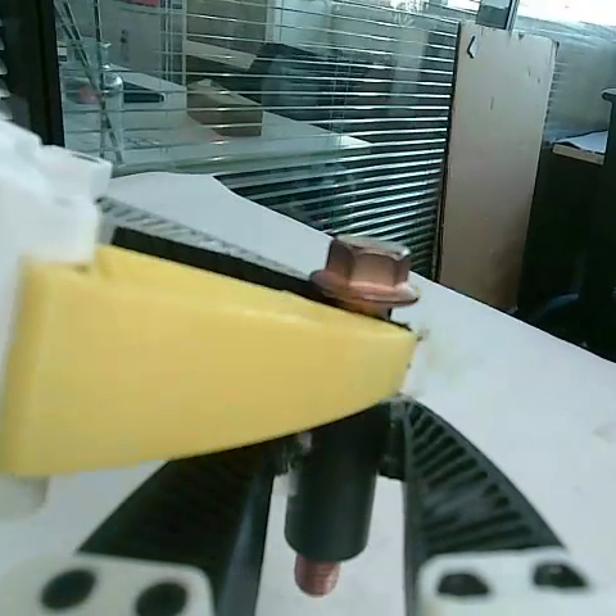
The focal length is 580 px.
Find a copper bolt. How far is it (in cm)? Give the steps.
Location: (316, 578)
Opposite edges: (294, 574), (337, 581)
Size in pixels = sqrt((337 - 294)^2 + (581 - 574)^2) = 44 px
Physical size: about 1.1 cm
Distance = focal length * physical size / size in pixels = 580 * 1.1 / 44 = 14.5 cm
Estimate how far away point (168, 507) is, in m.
0.09
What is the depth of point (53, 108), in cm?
60.4
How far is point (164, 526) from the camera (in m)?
0.08
